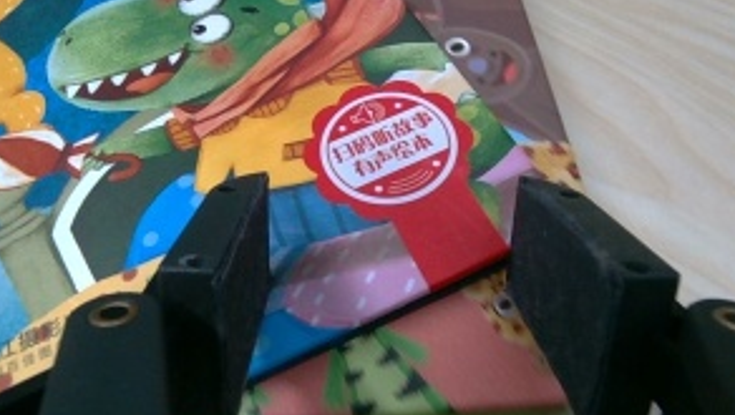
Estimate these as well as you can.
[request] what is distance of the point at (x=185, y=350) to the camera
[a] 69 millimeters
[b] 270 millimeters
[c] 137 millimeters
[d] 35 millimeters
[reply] [a] 69 millimeters
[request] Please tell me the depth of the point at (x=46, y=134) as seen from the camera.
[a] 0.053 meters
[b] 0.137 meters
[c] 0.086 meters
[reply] [b] 0.137 meters
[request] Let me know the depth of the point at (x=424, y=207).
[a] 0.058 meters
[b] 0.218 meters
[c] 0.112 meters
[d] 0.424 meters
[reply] [c] 0.112 meters
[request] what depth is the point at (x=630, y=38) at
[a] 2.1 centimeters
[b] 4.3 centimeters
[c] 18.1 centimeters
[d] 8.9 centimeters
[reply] [c] 18.1 centimeters
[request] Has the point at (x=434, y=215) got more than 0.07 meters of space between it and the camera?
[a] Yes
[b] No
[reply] [a] Yes
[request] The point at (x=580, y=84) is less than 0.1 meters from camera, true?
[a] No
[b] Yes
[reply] [a] No
